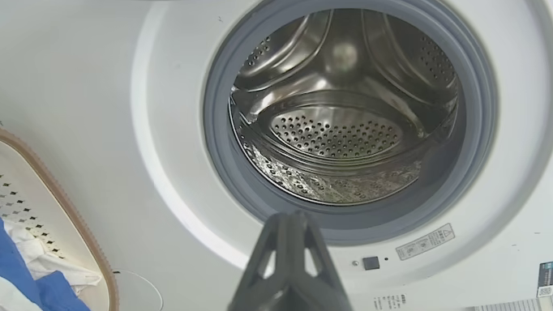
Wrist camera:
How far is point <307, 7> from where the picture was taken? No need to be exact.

43 centimetres

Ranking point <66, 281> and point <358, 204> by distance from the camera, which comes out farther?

point <358, 204>

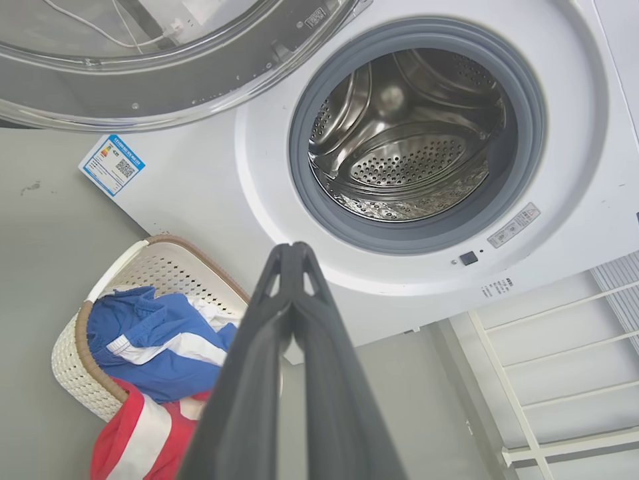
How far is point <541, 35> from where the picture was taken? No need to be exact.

37 centimetres

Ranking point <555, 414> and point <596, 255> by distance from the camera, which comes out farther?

point <555, 414>

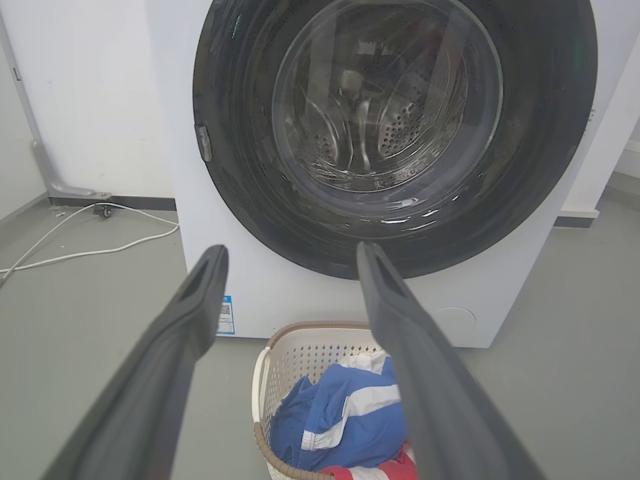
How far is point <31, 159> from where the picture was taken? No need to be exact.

100 centimetres

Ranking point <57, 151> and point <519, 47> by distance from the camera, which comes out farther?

point <57, 151>

